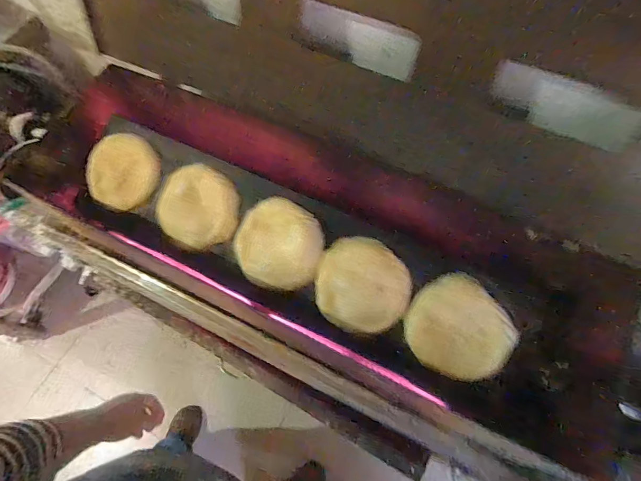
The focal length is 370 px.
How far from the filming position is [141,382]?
126.8 centimetres

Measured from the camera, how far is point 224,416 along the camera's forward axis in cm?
122.5

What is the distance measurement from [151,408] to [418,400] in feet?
1.400

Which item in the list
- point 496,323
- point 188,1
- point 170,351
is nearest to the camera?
point 496,323

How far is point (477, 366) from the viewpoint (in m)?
0.493

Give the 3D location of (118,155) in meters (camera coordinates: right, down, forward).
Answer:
(-0.346, -0.145, 0.619)

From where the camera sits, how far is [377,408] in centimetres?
61.7

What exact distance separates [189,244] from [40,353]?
1103 millimetres

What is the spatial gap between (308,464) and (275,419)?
0.578 ft

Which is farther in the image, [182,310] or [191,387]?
[191,387]

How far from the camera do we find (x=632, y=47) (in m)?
0.382

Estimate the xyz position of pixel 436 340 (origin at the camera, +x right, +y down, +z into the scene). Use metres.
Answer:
(0.161, 0.140, 0.507)

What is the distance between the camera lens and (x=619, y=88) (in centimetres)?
39.7

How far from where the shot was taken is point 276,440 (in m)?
1.218

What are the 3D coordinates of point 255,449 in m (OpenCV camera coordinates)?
(-0.221, 0.709, 1.213)

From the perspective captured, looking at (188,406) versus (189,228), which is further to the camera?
(188,406)

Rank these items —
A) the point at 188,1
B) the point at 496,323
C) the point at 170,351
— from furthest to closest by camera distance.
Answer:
the point at 170,351, the point at 188,1, the point at 496,323

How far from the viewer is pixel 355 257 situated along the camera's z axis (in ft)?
1.764

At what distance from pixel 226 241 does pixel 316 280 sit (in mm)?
170

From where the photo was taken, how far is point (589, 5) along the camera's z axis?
1.317 ft

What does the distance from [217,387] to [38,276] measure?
2.317 feet

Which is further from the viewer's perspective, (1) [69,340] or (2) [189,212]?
(1) [69,340]

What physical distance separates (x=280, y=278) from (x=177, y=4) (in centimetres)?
45.3
